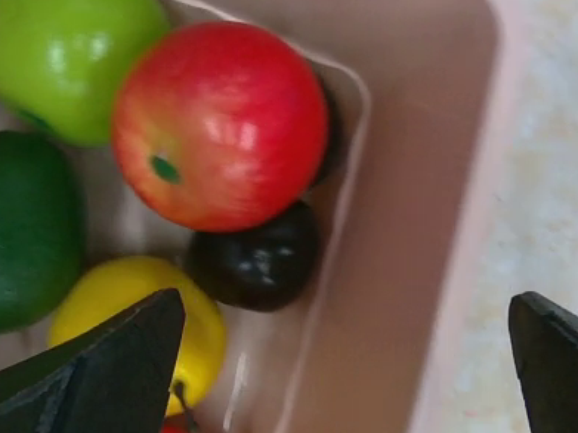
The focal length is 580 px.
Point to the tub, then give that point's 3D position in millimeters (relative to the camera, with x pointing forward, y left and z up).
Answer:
(454, 99), at (220, -64, 45)

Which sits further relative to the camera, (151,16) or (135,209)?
(135,209)

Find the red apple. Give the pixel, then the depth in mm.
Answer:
[219, 121], 199 mm

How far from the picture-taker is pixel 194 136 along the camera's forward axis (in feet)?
0.66

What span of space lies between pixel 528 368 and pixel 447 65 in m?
0.14

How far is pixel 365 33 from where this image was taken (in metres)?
0.26

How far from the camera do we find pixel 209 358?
24.6 centimetres

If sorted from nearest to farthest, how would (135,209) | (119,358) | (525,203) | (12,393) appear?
(12,393) → (119,358) → (135,209) → (525,203)

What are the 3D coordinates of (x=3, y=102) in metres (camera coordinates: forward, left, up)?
(0.246, 0.115, 0.046)

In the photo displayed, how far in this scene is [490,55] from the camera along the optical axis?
0.21 meters

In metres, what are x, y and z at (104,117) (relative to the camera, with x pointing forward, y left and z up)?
(0.247, 0.076, 0.041)

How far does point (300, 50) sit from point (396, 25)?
0.06 m

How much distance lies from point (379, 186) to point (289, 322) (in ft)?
0.30

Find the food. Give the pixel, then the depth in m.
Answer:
[191,158], 0.202 m

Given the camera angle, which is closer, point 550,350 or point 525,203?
point 550,350

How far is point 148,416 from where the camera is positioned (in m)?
0.13

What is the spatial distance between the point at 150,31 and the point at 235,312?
0.15 meters

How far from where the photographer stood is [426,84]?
24.4 cm

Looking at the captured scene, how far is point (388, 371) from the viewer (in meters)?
0.21

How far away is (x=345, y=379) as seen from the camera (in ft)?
0.78
